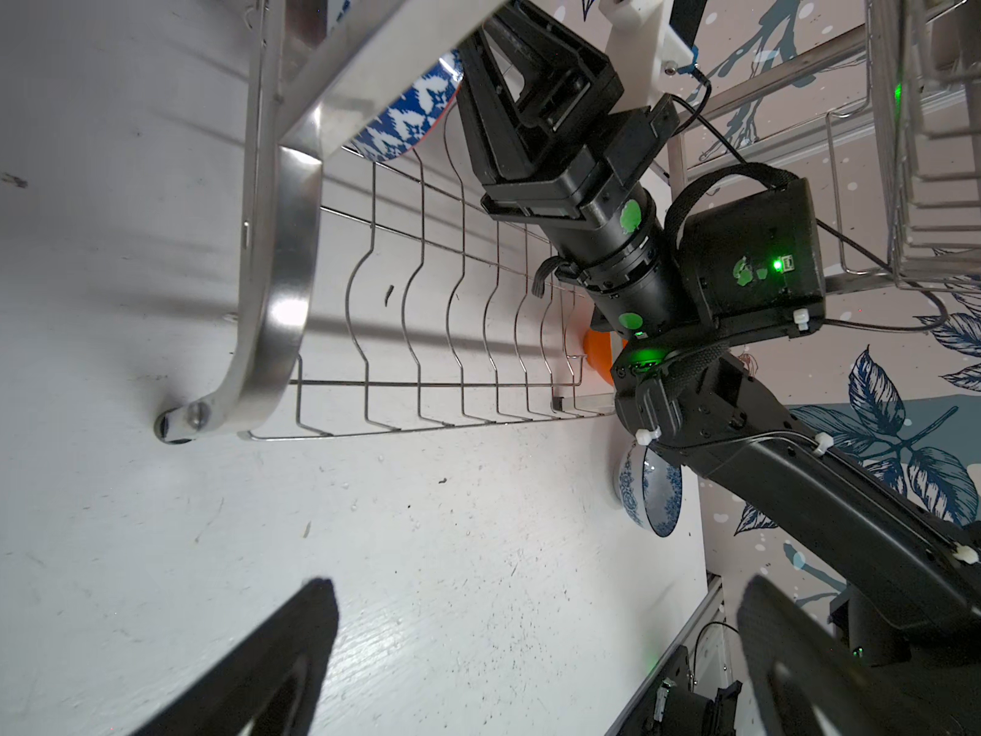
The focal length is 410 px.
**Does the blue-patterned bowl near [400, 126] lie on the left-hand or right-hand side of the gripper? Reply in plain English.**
To grasp the blue-patterned bowl near [400, 126], the jaws have to slide left.

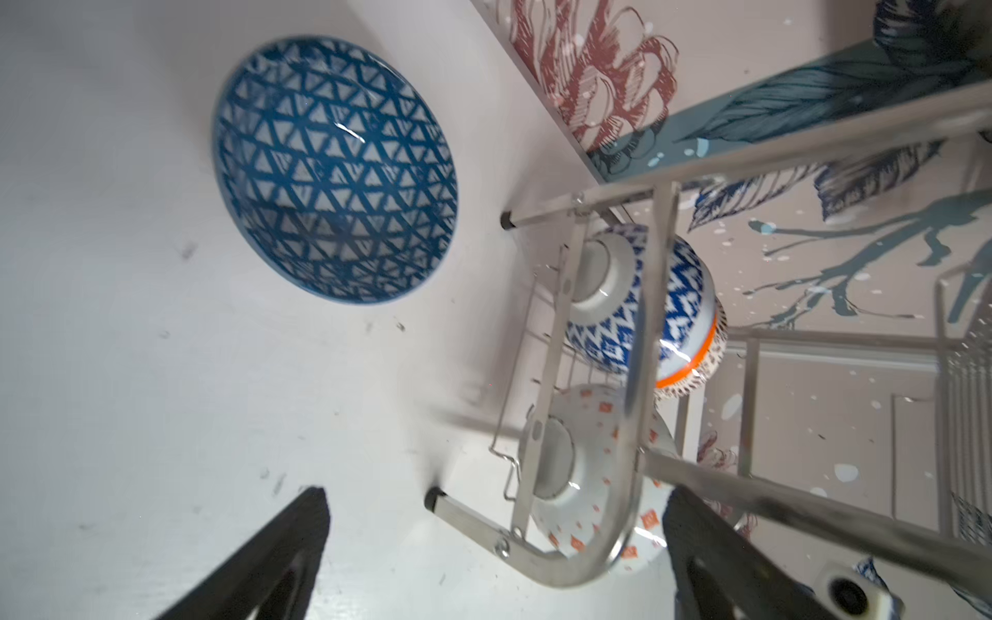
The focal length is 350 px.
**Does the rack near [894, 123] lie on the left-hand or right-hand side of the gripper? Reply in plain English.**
To grasp the rack near [894, 123], the jaws have to slide right.

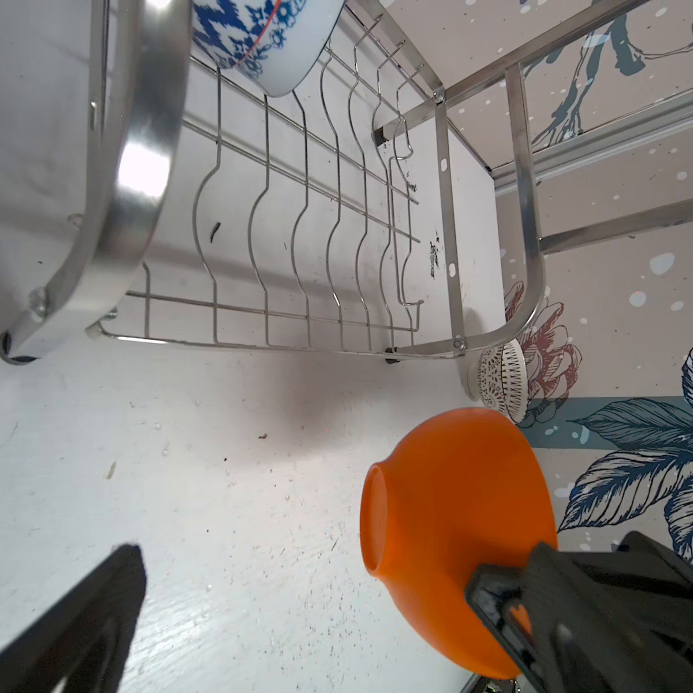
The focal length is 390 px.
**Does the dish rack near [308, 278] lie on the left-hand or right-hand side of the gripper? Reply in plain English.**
To grasp the dish rack near [308, 278], the jaws have to slide left.

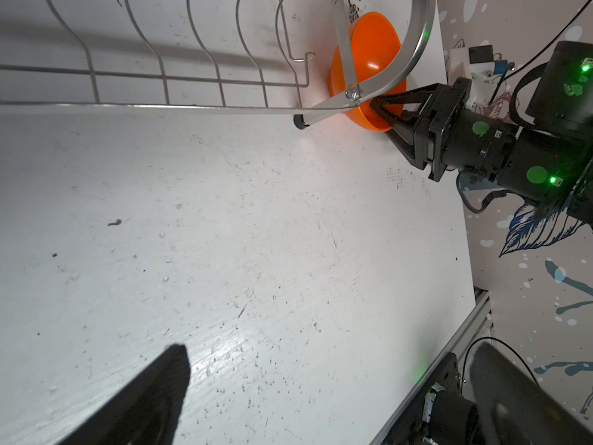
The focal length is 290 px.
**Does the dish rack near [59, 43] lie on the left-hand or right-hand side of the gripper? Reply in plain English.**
To grasp the dish rack near [59, 43], the jaws have to slide left.

